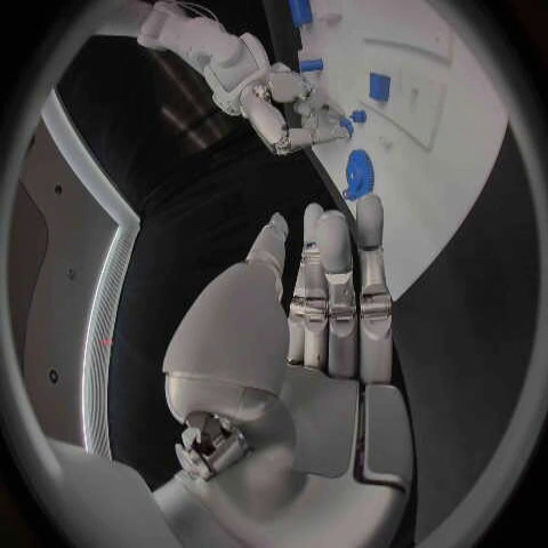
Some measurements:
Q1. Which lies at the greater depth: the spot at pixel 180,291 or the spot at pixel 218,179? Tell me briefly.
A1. Probably the spot at pixel 218,179.

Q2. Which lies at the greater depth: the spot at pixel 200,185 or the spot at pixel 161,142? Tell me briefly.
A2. Probably the spot at pixel 200,185.

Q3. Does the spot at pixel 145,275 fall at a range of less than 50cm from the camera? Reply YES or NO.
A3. NO

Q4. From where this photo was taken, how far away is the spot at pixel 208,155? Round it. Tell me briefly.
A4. Roughly 115cm from the viewpoint.

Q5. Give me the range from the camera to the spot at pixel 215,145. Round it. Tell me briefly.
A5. Estimated at 109cm.

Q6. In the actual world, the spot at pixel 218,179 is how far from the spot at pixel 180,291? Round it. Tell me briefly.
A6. Around 81cm, point to point.

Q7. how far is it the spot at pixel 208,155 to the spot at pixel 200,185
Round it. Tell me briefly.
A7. Straight line: 23cm.

